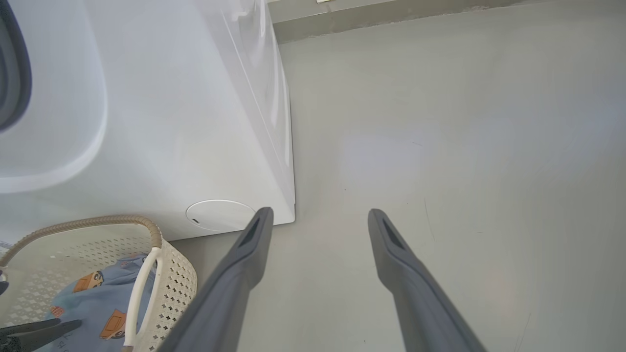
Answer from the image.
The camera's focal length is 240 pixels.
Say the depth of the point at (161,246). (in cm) 30.0 cm.
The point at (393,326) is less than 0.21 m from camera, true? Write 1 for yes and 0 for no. 0
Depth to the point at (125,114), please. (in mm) 209 mm.
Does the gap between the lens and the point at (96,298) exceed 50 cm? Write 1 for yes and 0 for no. 0
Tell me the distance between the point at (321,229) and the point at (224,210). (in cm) 16.1 cm.
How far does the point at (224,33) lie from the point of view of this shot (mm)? 195 mm.
